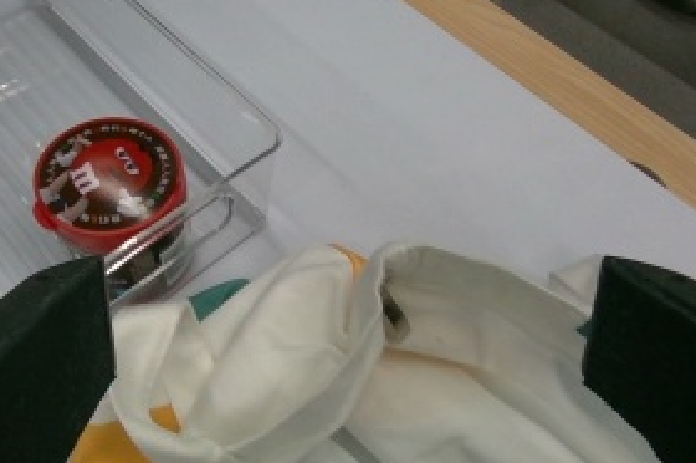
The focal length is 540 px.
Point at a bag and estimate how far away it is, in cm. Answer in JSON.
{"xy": [371, 409], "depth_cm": 24.3}
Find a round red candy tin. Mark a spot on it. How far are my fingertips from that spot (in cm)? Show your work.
Where the fingertips would meet: pixel (345, 274), depth ~ 11.2 cm
Round red candy tin: pixel (110, 175), depth ~ 23.3 cm
Forward = object depth - fingertip depth = 23.3 - 11.2 = 12.1 cm
Right of the fingertips ~ -9.1 cm
Down from the fingertips ~ -3.6 cm
Total distance = sqrt(forward**2 + right**2 + down**2) = sqrt(12.1**2 + (-9.1)**2 + (-3.6)**2) = 15.6 cm
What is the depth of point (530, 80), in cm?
44.5
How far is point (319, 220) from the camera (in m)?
0.330
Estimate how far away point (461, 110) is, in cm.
39.1
